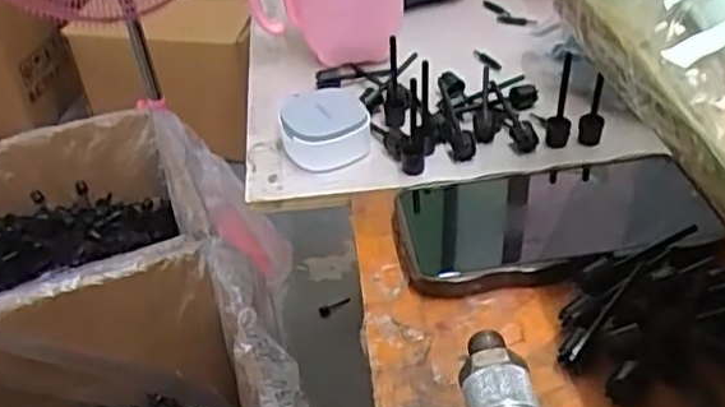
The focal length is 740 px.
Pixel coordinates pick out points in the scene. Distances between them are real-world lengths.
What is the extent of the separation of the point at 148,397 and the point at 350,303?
50.8cm

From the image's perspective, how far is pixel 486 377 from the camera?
249 millimetres

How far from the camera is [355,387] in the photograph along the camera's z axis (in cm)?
118.2

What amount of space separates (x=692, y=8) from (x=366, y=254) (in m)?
0.200

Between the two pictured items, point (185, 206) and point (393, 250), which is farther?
point (185, 206)

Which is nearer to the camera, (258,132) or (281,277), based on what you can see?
(258,132)

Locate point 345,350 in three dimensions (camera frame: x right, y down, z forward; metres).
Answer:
(-0.030, 0.255, 1.273)

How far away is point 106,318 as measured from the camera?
0.799 meters

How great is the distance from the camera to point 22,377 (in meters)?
0.800

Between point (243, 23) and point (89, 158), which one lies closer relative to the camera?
point (89, 158)

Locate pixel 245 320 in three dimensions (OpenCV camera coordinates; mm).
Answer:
(-113, 114, 708)

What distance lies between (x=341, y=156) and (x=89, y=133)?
668 millimetres

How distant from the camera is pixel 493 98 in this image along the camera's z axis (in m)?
0.501

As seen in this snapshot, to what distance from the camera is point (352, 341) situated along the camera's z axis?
128.6 cm

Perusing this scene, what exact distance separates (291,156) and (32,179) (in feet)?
2.339

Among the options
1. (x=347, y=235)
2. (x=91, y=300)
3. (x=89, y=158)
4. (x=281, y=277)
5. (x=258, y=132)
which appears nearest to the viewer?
(x=258, y=132)

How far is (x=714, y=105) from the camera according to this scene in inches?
9.77

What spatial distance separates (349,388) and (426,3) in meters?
0.733

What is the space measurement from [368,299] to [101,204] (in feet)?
2.541

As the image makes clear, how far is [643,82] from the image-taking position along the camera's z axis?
0.890ft

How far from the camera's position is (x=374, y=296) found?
0.379 meters

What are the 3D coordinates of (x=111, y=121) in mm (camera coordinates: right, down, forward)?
(-350, -114, 1028)

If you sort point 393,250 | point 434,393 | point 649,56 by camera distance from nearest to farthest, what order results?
1. point 649,56
2. point 434,393
3. point 393,250
